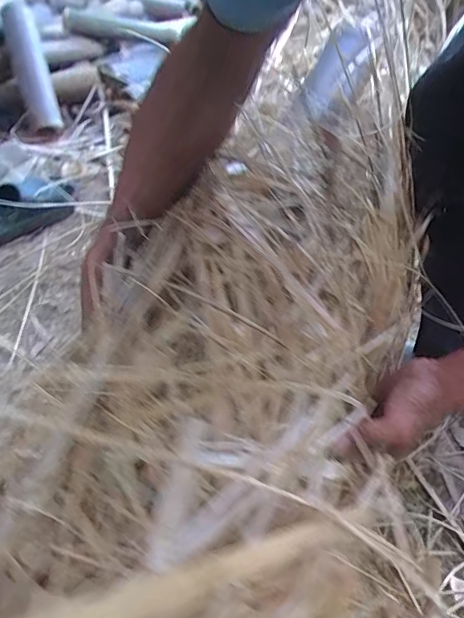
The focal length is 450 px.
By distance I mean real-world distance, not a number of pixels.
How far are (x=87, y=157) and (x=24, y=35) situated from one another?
0.398m

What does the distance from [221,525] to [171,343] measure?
11.9 cm

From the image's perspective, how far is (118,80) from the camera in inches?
51.03

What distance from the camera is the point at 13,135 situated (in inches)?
40.23

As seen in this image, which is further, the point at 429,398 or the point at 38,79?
the point at 38,79

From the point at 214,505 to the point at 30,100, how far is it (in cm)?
115.4

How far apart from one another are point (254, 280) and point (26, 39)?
46.21 inches

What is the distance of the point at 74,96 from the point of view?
1.229 metres

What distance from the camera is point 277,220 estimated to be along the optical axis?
0.384 m

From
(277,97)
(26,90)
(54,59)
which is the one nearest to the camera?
(277,97)

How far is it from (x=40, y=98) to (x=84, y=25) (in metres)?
0.497

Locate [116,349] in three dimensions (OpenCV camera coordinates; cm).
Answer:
(-7.5, 2.6, 29.4)

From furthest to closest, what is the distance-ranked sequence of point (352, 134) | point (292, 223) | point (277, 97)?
point (277, 97) → point (352, 134) → point (292, 223)

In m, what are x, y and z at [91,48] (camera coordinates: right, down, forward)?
(-0.439, -0.814, 1.408)

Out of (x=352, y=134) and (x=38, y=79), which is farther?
(x=38, y=79)

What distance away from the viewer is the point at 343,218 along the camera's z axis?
0.406 meters

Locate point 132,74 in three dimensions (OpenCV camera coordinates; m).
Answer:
(-0.296, -0.697, 1.338)

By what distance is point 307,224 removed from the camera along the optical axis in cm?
38.9

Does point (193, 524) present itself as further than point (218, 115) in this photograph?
No

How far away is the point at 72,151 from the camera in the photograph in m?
1.097

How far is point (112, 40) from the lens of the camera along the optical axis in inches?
55.52

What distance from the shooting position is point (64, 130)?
1159 mm

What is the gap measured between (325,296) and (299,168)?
0.404 feet
